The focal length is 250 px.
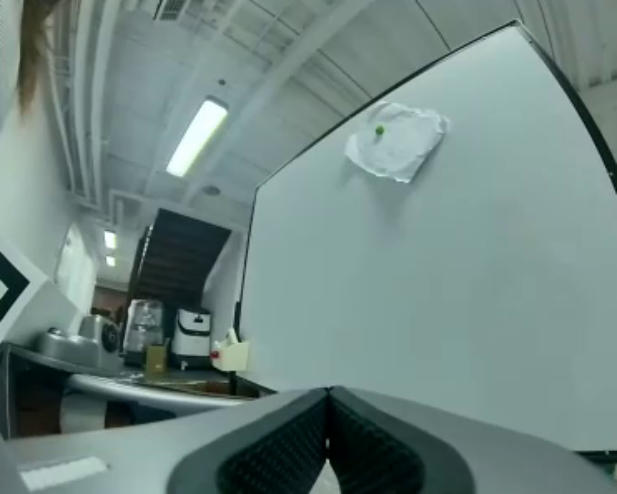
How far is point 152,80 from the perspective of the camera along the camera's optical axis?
5.517ft

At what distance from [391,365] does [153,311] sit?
13.724 feet

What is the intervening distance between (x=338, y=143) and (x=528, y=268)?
624 millimetres

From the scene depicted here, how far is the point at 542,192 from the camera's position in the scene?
11.49 inches

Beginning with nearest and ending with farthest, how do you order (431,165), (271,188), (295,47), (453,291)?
(453,291)
(431,165)
(271,188)
(295,47)

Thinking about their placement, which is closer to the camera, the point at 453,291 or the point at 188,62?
the point at 453,291

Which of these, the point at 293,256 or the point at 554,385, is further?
the point at 293,256

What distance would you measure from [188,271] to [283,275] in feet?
13.340

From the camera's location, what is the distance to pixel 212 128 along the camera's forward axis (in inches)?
71.16

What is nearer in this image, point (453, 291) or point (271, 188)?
point (453, 291)

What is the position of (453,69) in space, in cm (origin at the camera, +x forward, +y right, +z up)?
(48.2, 33.2, 43.7)

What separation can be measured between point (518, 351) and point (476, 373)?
0.072 meters

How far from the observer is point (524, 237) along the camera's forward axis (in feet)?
0.991

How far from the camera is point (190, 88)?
1.777 metres

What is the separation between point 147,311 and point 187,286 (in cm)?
97.3

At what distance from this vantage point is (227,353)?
2.667ft

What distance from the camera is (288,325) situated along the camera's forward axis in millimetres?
706

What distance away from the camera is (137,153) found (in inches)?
97.31

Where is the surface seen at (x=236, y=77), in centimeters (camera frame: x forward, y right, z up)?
(170.0, -55.1, 126.7)

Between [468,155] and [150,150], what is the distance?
296.7cm

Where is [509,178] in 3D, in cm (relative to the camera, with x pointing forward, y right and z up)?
(34.0, 33.2, 12.2)

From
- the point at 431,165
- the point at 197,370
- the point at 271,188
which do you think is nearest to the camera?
the point at 431,165

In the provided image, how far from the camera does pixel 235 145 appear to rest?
7.896 ft
